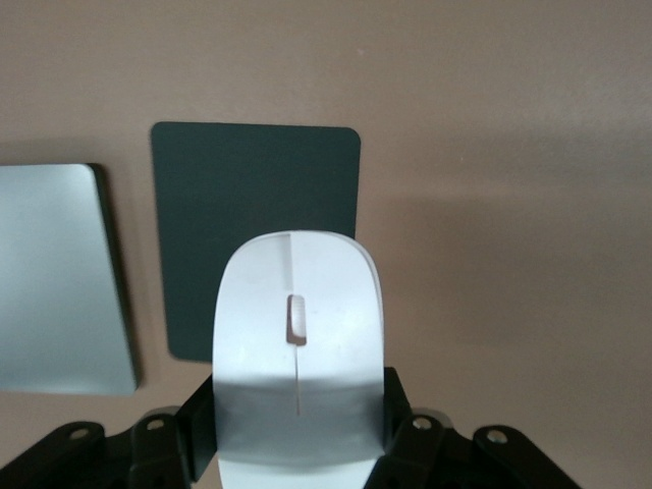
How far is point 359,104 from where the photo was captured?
284 mm

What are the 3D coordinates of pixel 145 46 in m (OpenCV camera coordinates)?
(-0.136, -0.150, 0.289)

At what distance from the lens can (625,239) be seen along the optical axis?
290mm

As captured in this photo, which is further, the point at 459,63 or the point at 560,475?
the point at 459,63

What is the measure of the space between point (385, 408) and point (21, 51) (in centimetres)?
36.6

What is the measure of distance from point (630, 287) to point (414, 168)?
7.46 inches

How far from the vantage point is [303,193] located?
30.5 cm

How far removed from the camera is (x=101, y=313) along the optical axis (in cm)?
34.3

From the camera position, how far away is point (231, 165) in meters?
0.305

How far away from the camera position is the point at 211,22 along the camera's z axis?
0.918 feet

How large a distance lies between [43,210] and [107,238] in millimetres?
57

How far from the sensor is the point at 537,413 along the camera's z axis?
335mm

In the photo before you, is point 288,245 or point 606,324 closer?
point 288,245

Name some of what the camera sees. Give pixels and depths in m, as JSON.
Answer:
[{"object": "white mouse", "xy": [297, 307], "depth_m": 0.136}]

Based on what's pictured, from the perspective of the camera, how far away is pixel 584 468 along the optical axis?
1.130ft

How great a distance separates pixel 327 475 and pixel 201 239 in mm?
232

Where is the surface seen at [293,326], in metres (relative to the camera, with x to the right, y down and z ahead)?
(-0.012, 0.027, 0.135)

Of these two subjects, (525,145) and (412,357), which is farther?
(412,357)
